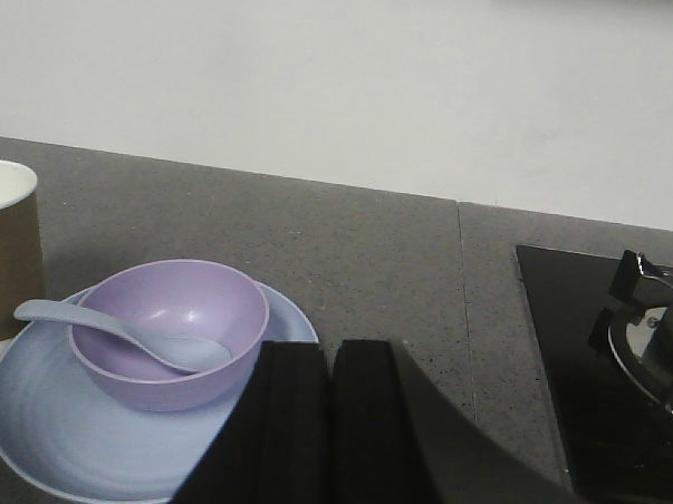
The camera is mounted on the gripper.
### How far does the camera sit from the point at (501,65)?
633 millimeters

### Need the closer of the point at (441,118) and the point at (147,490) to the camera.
the point at (147,490)

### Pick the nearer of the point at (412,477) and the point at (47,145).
the point at (412,477)

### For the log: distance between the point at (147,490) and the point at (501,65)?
555 millimeters

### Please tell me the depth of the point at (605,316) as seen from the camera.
527 millimeters

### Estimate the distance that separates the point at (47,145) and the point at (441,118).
544 millimeters

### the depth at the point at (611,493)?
363 millimeters

